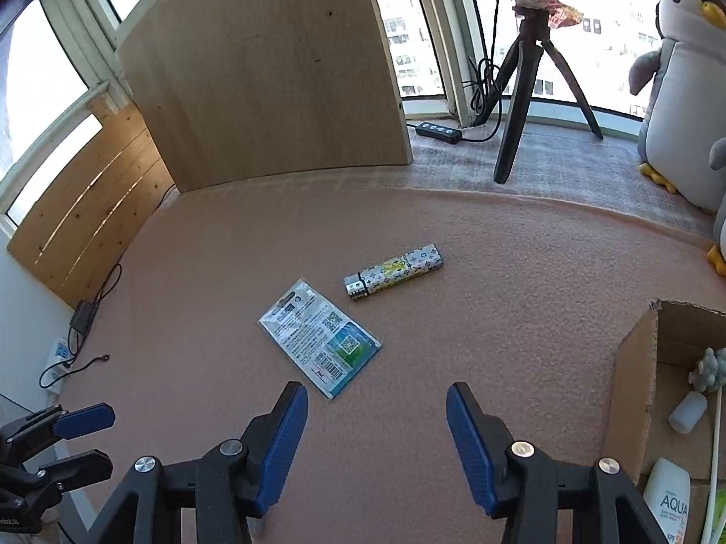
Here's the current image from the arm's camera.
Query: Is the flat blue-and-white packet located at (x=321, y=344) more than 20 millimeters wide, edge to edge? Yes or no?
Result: Yes
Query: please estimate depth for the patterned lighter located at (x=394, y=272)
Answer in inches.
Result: 9.7
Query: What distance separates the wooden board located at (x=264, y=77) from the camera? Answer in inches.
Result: 11.9
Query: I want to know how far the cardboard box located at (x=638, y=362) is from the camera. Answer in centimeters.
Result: 11.9
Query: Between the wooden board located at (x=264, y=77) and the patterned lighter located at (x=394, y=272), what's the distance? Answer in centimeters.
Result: 32.3
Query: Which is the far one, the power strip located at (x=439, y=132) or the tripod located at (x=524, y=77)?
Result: power strip
